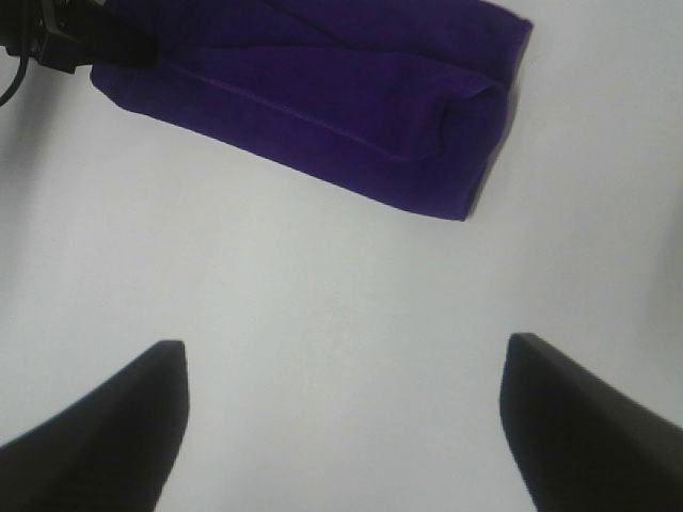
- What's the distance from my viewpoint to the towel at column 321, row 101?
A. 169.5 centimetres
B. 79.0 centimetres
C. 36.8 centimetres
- C.
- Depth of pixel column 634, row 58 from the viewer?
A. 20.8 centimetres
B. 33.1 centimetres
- B.
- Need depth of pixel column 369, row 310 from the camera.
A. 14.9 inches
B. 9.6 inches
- A.
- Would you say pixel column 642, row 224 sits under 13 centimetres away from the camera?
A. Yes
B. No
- B.
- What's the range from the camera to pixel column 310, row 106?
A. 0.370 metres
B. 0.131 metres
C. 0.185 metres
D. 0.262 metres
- A.
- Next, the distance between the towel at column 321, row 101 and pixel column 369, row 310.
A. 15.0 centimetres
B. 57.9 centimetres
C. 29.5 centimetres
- A.
